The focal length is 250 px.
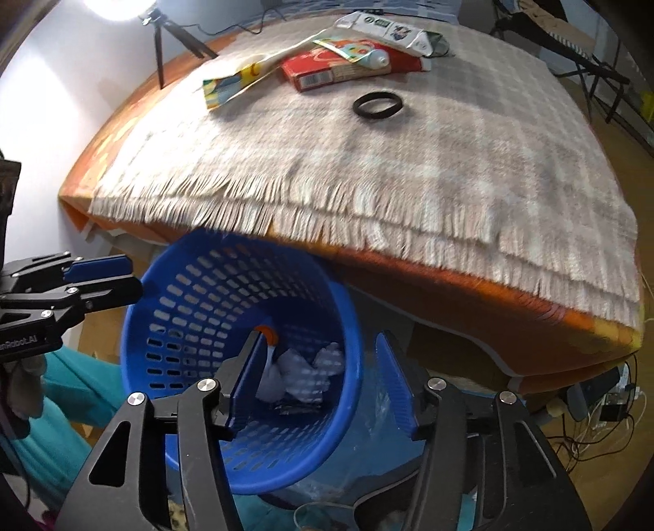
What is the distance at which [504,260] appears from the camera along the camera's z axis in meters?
0.12

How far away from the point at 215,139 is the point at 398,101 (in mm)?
167

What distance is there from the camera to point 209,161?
188 mm

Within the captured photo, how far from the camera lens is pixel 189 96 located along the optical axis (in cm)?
26.0

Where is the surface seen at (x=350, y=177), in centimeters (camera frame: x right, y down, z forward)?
(1.8, -6.0, 15.2)

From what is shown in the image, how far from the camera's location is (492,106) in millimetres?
158

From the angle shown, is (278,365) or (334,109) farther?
(278,365)

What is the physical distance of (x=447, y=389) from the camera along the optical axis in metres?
0.07

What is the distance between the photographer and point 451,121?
0.15 metres

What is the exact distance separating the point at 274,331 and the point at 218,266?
0.19m

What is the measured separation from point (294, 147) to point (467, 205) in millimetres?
128

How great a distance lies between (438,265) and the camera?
126 millimetres

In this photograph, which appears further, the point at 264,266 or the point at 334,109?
the point at 264,266

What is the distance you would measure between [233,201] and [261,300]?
24.9 cm

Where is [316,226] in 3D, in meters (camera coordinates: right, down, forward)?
(-0.003, -0.026, 0.147)

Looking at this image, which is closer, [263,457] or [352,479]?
[263,457]

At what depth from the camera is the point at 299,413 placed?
0.35 m

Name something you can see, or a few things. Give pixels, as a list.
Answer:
- small orange cap (266, 333)
